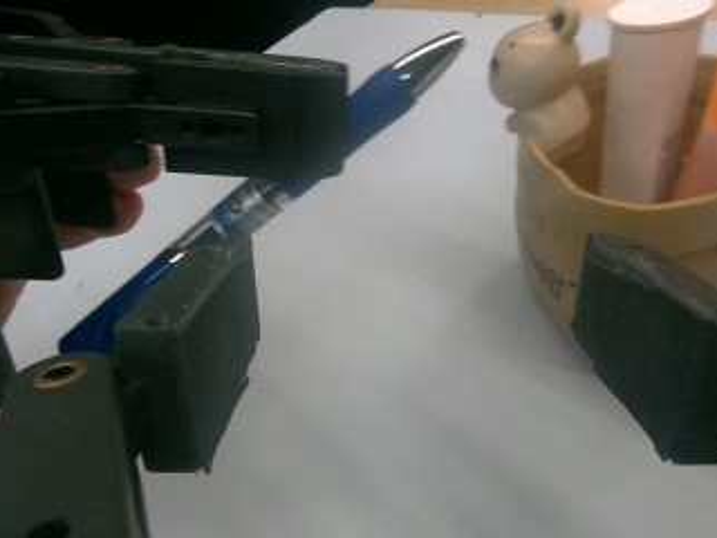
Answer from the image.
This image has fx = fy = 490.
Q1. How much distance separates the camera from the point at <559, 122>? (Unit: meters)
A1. 0.140 m

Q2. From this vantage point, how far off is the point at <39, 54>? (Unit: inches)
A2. 4.5 in

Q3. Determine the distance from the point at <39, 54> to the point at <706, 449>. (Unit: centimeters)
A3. 15.4 cm

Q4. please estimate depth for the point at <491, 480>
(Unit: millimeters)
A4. 156 mm

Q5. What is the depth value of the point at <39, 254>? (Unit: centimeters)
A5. 11.2 cm

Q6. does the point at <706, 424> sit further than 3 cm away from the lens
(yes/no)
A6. yes

